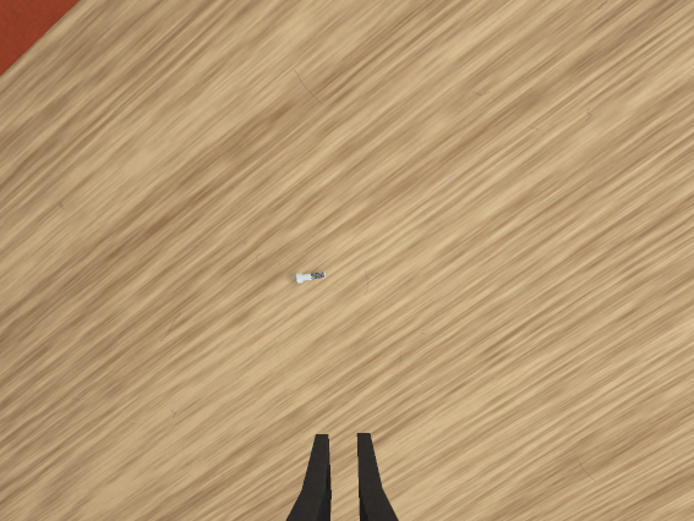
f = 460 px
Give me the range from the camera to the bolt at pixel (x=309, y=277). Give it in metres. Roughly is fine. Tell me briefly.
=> In this image, the depth of the bolt at pixel (x=309, y=277) is roughly 0.34m.
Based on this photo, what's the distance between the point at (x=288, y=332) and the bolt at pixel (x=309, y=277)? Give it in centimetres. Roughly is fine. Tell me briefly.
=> The 3D distance between the point at (x=288, y=332) and the bolt at pixel (x=309, y=277) comes to 5cm.
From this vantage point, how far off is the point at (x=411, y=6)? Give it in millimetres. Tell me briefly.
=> In this image, the depth of the point at (x=411, y=6) is roughly 305mm.
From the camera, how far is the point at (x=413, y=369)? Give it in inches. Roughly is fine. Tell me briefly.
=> The camera is separated from the point at (x=413, y=369) by 15in.
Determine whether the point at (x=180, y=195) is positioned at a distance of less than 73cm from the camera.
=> yes
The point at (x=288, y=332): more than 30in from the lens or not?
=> no
